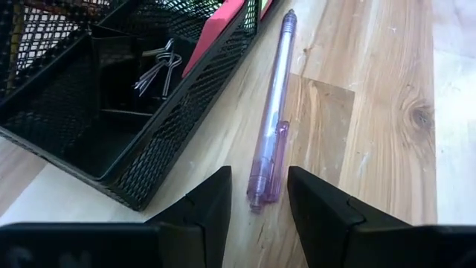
Q1. How far are the pincers' tips from the binder clip at pixel <158, 63>?
[1] 22.4 centimeters [2] 11.1 centimeters [3] 7.8 centimeters [4] 15.8 centimeters
A1. 3

Q2. gripper pushed 4 centimeters where it points... still short of the purple pen at pixel <271, 118>?
[1] Yes [2] No
A2. 2

Q3. wrist view, how much up or down to line the jaws with the purple pen at pixel <271, 118>?
[1] down: 2.3 centimeters [2] up: 2.3 centimeters
A3. 2

